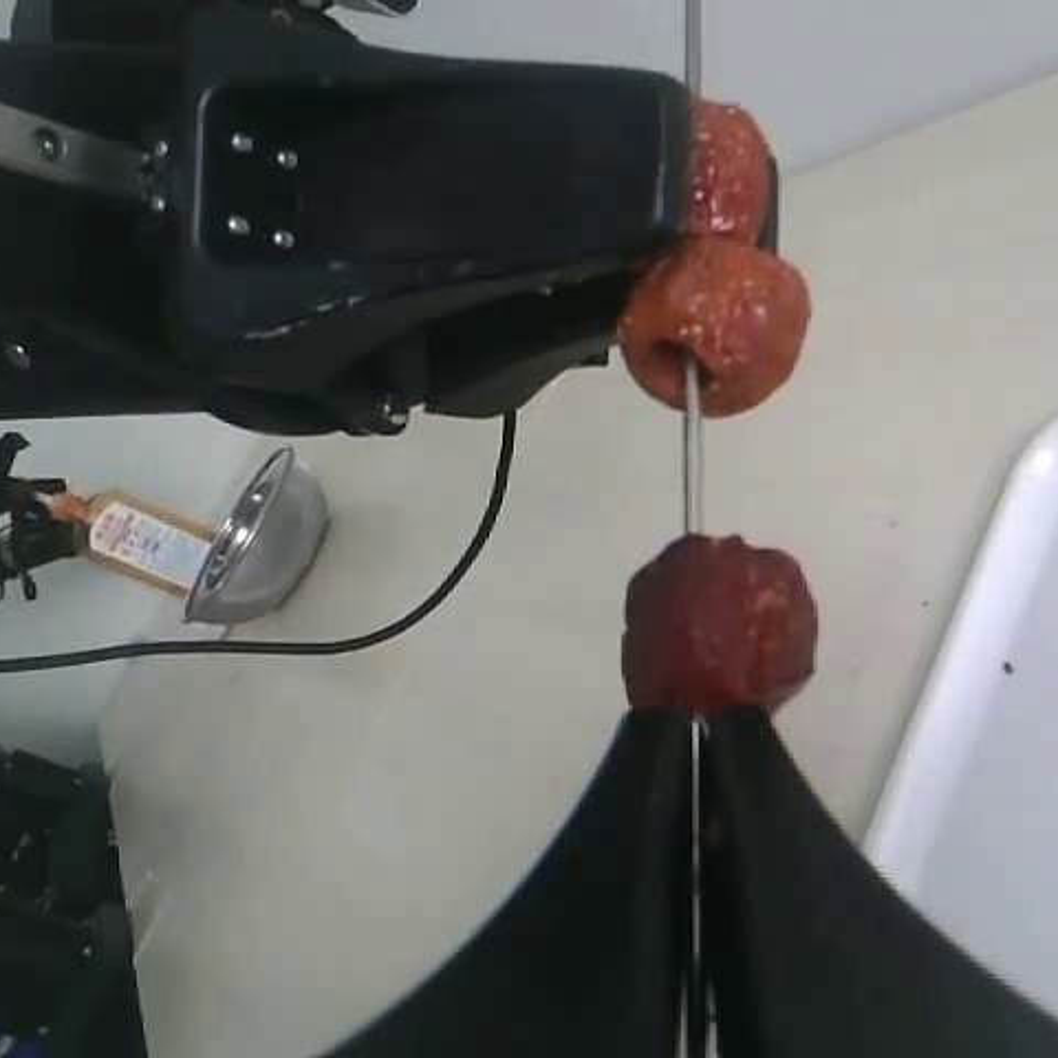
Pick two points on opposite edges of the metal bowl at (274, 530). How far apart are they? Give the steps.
True span ≈ 19.5 cm
Opposite edges: (216, 623), (312, 474)
Span in the image = √((312 − 216)² + (623 − 474)²) = 177 px
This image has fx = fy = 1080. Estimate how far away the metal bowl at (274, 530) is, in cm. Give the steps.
Distance from the camera = focal length × true span / span in the image = 1080 × 19.5 / 177 = 119.0 cm
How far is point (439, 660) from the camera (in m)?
0.752
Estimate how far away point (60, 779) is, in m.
1.603
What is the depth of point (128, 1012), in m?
1.025
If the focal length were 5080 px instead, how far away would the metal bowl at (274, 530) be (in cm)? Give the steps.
Distance from the camera = focal length × true span / span in the image = 5080 × 19.5 / 177 = 559.7 cm
